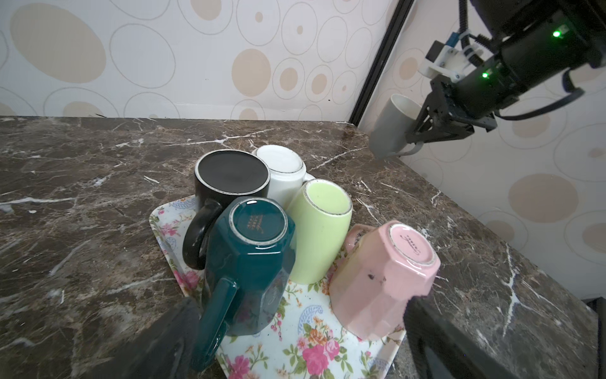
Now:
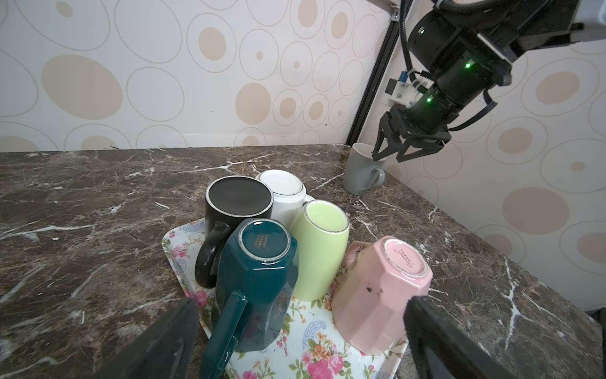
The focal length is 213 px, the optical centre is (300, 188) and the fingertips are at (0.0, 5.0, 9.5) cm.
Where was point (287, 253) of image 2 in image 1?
[283, 236]
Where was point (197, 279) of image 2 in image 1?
[185, 260]
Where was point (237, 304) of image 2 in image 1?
[227, 290]
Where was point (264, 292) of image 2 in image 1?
[257, 278]
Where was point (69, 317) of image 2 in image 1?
[47, 296]
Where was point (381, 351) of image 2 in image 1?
[378, 337]
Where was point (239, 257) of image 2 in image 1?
[229, 239]
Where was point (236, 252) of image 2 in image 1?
[226, 234]
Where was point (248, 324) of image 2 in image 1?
[240, 309]
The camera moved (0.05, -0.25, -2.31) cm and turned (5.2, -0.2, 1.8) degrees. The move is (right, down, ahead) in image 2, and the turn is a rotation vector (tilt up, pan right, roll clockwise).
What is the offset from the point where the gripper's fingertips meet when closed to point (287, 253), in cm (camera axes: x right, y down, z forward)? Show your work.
Match in image 1: (283, 236)
Lens distortion: small
Corrected for the turn = (283, 236) rotated by (-5.2, 0.2, -1.8) degrees = (285, 257)
Disparity in y = 257 − 253 = 4 px, too small to triangulate
Estimated depth ≈ 18.5 cm
Right of the camera ≈ -1.2 cm
Down from the camera ≈ 5.3 cm
From the fingertips = (right, down, depth) − fingertips = (-1.2, 5.3, 18.5) − (0.0, 5.0, 9.5) = (-1.2, 0.3, 9.0) cm
Would closing now pinch that exact spot? no
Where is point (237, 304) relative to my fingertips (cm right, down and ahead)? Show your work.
Match in image 1: (227, 290)
Lens distortion: small, but non-square pixels can throw off triangulation
Estimated depth ≈ 17.0 cm
Right of the camera ≈ -5.1 cm
Down from the camera ≈ 8.7 cm
From the fingertips = (right, down, depth) − fingertips = (-5.1, 8.7, 17.0) − (0.0, 5.0, 9.5) = (-5.1, 3.7, 7.5) cm
Would closing now pinch that exact spot? no
